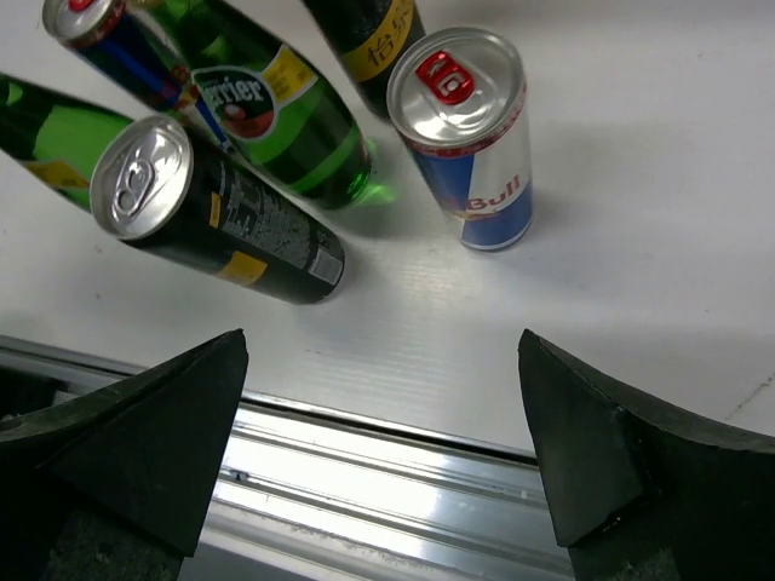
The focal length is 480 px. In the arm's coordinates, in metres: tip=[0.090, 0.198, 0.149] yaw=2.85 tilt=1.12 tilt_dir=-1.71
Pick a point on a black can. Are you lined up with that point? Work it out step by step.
Black can: pixel (219, 212)
Going straight down, the gripper lands at: (464, 371)
Error right in the picture ~ -0.082 m
Error up in the picture ~ 0.061 m
Picture right, in the arm's axes = (cos(yaw), sin(yaw)) = (cos(2.85), sin(2.85)) = (-0.958, 0.287)
Picture up, in the arm's axes = (-sin(yaw), cos(yaw)) = (-0.287, -0.958)
Move = error right * picture right + error up * picture up = -0.082 * (-0.958, 0.287) + 0.061 * (-0.287, -0.958) = (0.061, -0.082) m
Goal = tip + move = (0.090, 0.198) + (0.061, -0.082) = (0.151, 0.116) m
Distance to move = sqrt(0.061**2 + (-0.082)**2) = 0.102 m
Lined up (within 0.02 m)? 0.102 >= 0.02, so no
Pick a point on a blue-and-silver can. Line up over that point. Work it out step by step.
Blue-and-silver can: pixel (466, 133)
Going straight down, the gripper lands at: (464, 371)
Error right in the picture ~ 0.025 m
Error up in the picture ~ 0.080 m
Picture right, in the arm's axes = (cos(yaw), sin(yaw)) = (cos(2.85), sin(2.85)) = (-0.958, 0.287)
Picture up, in the arm's axes = (-sin(yaw), cos(yaw)) = (-0.287, -0.958)
Move = error right * picture right + error up * picture up = 0.025 * (-0.958, 0.287) + 0.080 * (-0.287, -0.958) = (-0.047, -0.069) m
Goal = tip + move = (0.090, 0.198) + (-0.047, -0.069) = (0.043, 0.129) m
Distance to move = sqrt((-0.047)**2 + (-0.069)**2) = 0.083 m
Lined up before the move (within 0.02 m)? 0.083 >= 0.02, so no
